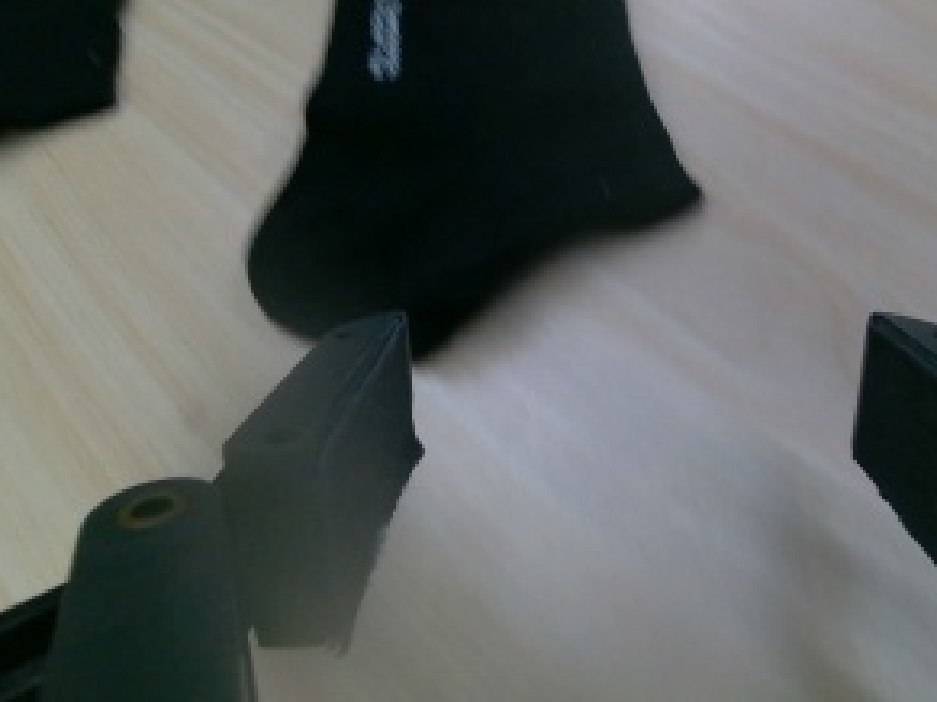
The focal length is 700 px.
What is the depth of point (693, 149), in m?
0.168
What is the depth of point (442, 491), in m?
0.131
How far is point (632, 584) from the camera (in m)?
0.121
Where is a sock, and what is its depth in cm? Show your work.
Position in the image: (484, 152)
Edge pixels: (304, 141), (668, 141)
Span in pixels = 668 - 304 = 364 px
True span ≈ 9.3 cm
Distance = focal length × true span / span in pixels = 700 × 9.3 / 364 = 17.9 cm
